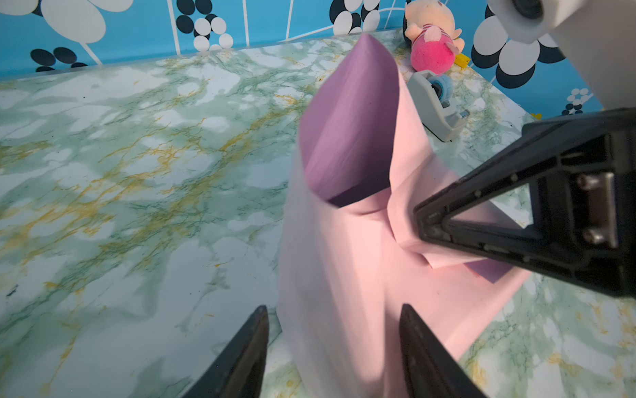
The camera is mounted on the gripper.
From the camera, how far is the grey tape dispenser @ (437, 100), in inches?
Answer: 13.8 in
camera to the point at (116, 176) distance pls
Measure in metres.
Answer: 0.250 m
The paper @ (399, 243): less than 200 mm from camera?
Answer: yes
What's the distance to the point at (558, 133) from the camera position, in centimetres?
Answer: 8.8 cm
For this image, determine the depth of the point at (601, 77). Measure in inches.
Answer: 3.5 in
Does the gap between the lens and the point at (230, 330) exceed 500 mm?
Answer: no
